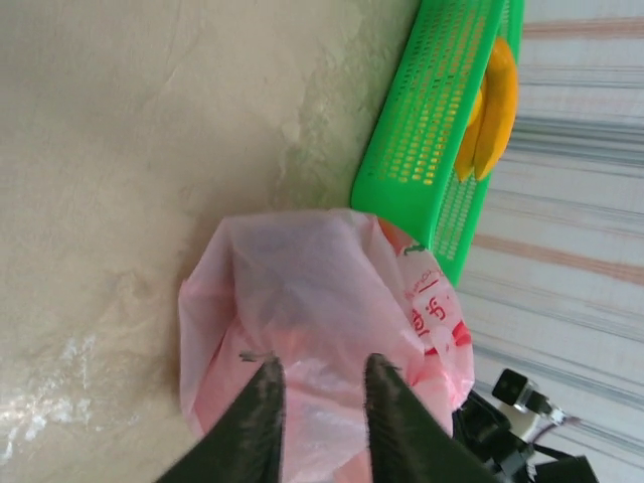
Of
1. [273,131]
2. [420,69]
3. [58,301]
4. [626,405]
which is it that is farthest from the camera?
[626,405]

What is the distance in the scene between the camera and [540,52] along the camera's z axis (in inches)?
25.29

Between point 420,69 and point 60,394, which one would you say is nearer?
point 60,394

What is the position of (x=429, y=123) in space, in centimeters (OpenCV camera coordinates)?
(10.3, -10.7, 36.3)

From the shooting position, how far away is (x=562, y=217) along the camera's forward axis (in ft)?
2.645

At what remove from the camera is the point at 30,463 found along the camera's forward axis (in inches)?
6.87

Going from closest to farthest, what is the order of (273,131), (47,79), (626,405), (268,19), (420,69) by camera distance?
(47,79) → (268,19) → (273,131) → (420,69) → (626,405)

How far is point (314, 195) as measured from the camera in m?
0.342

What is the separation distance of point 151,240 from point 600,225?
868 millimetres

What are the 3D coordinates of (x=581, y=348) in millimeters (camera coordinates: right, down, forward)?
(507, 211, 747)

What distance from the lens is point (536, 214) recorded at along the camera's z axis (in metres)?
0.828

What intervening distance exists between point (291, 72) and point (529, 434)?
471 mm

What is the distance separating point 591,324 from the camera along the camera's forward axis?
0.749 metres

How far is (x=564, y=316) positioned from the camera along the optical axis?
2.524 ft

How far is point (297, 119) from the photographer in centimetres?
29.3

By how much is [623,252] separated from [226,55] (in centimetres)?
84.5

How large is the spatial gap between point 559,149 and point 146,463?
0.924 meters

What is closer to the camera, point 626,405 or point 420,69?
point 420,69

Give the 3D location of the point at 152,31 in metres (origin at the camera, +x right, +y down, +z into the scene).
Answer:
(-0.076, -0.095, 0.177)

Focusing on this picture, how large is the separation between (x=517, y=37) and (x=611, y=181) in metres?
0.442

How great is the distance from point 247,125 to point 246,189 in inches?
1.63

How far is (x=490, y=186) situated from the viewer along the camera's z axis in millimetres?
878
